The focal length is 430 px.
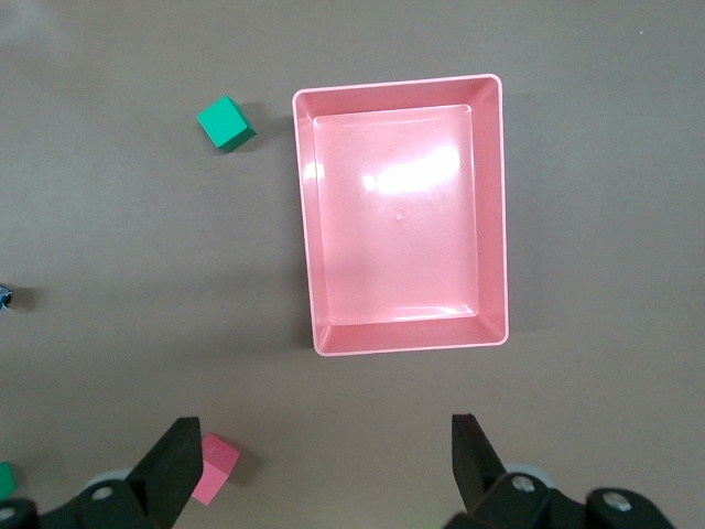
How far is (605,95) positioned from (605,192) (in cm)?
13.0

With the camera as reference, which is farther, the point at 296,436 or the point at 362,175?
the point at 296,436

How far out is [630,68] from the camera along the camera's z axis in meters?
0.565

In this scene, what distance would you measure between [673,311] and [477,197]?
333 mm

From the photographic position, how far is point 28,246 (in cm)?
62.5

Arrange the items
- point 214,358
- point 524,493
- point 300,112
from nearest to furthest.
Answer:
point 524,493, point 300,112, point 214,358

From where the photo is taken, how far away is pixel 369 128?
0.587 metres

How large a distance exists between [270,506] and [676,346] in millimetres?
666

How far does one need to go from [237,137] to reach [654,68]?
0.562 metres

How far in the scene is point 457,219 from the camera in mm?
601

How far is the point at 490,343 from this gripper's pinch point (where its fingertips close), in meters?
0.408

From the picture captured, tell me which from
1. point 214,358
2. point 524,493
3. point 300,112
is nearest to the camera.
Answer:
point 524,493

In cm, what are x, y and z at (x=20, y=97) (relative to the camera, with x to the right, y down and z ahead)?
(-47.0, -23.7, 59.4)

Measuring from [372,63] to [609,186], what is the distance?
369 mm

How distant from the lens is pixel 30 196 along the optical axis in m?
0.614

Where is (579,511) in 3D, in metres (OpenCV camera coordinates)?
(0.053, 0.058, 0.100)

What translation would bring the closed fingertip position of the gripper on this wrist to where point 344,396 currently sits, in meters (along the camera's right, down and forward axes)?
(-0.006, 0.137, 0.482)

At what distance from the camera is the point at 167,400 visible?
2.150ft

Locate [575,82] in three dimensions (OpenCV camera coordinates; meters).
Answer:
(0.297, -0.248, 0.569)

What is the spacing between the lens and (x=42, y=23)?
57.8cm

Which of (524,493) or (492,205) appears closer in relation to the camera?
(524,493)

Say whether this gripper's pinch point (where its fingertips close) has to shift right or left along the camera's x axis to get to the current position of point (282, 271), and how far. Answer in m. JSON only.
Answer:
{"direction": "left", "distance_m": 0.094}

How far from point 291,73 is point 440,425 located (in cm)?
55.6

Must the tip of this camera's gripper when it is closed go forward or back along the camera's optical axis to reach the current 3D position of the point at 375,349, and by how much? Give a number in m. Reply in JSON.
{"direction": "forward", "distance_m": 0.373}

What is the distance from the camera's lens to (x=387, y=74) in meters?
0.575

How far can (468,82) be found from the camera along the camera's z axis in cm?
50.3

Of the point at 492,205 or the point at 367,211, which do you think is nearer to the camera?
the point at 492,205
